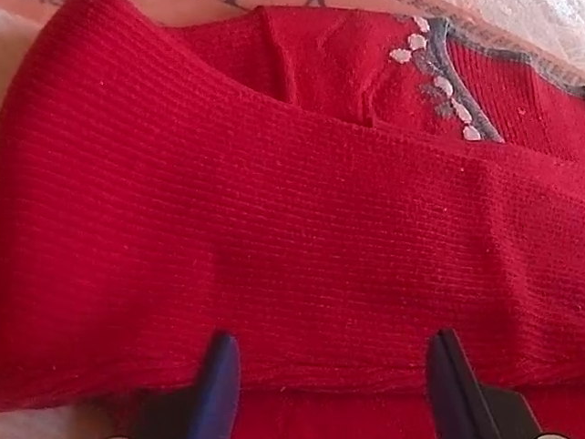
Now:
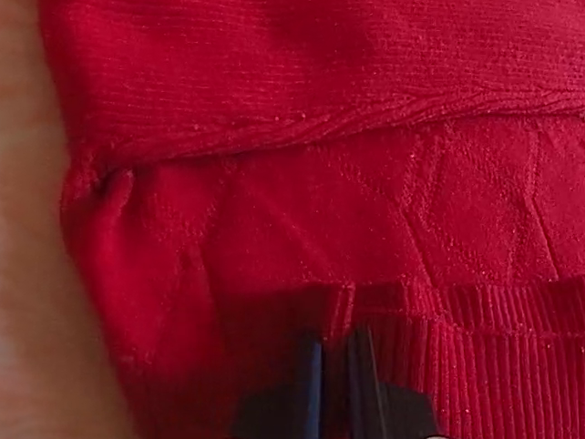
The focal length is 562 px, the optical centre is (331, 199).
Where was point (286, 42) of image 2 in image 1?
[352, 280]
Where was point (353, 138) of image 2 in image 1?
[395, 385]
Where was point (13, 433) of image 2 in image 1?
out of view
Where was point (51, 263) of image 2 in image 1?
out of view
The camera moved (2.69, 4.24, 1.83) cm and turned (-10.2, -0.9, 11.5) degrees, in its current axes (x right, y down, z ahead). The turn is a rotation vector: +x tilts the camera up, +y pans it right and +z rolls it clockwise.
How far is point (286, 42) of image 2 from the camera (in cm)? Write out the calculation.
Same point in image 1: (352, 280)
Lens distortion: small
Without the rotation = (352, 280) rotated by (10.2, 0.9, -11.5) degrees = (366, 173)
Shift in y = 173 - 42 = 131 px
Pixels from centre = 173 - 199 = -26 px
Depth = (focal length * move down - pixels from centre * move ahead) / shift = (562 * 4.24 - (-26) * 1.83) / 131 = (2382.88 - (-47.58)) / 131 = 2430.46 / 131 = 18.6 cm
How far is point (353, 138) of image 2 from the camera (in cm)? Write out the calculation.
Same point in image 1: (395, 385)
Lens distortion: too large to triangulate
Estimated depth ~ 16.9 cm
